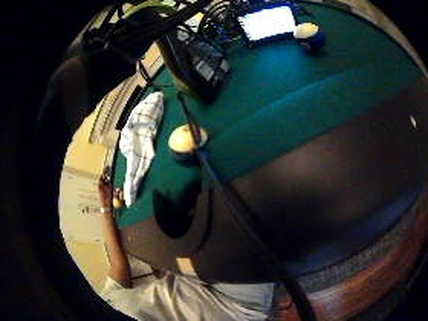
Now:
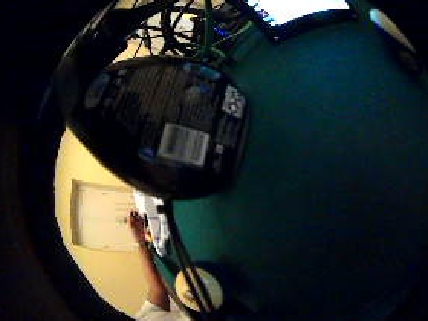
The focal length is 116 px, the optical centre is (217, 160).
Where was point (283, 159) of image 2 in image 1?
[244, 80]
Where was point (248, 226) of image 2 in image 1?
[228, 107]
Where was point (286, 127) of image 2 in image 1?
[246, 73]
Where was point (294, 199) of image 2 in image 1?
[249, 90]
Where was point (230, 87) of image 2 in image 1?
[224, 58]
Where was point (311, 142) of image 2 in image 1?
[255, 75]
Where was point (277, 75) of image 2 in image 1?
[246, 59]
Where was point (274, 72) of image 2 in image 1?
[245, 58]
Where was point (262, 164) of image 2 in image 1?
[235, 85]
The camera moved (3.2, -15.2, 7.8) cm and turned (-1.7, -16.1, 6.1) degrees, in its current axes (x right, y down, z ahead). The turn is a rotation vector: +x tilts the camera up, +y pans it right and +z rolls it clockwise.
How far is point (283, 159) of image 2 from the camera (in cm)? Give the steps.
Same point in image 1: (244, 80)
Lens distortion: too large to triangulate
Depth by eye ≈ 7.6 cm
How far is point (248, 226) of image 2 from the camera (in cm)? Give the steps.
Same point in image 1: (228, 107)
Lens distortion: too large to triangulate
Depth by eye ≈ 8.7 cm
